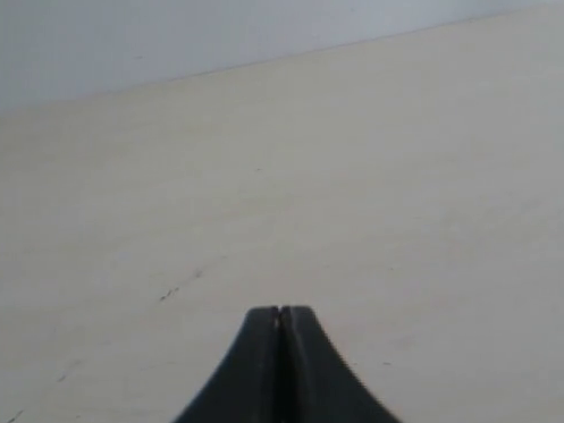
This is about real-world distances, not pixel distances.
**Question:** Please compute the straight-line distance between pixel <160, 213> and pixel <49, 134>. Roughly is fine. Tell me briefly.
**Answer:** 22 cm or so.

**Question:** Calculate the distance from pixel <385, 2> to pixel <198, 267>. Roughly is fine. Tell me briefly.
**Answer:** Somewhere around 43 cm.

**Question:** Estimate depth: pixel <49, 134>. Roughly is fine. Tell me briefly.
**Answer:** Roughly 59 cm.

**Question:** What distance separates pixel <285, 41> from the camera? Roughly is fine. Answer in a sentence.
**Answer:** I'd estimate 67 cm.

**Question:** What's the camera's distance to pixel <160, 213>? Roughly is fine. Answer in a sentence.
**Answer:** I'd estimate 45 cm.

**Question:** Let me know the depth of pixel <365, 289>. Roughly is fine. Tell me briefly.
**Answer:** Roughly 36 cm from the viewpoint.

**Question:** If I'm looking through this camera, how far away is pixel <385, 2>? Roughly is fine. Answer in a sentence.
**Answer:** That's 67 cm.

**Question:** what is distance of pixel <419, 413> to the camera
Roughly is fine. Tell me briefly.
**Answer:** Looks like 29 cm.

